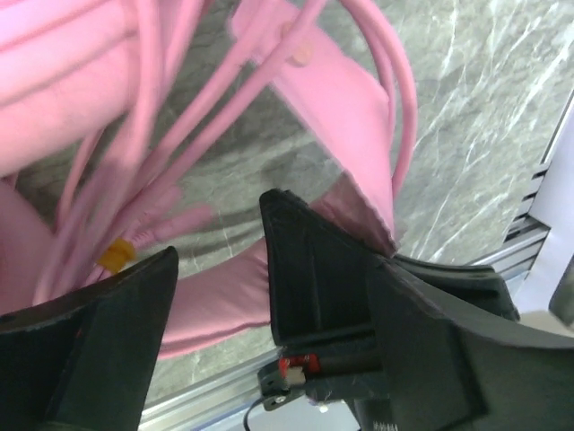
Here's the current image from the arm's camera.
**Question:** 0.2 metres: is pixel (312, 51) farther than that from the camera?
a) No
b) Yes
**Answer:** a

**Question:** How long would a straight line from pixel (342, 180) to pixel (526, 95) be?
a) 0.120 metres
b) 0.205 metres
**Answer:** b

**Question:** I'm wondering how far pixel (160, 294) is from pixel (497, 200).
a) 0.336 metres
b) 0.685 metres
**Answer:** a

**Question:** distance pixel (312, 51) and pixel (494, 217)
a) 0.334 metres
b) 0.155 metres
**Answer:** a

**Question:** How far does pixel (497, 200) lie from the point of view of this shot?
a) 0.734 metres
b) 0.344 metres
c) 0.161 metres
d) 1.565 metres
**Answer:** b

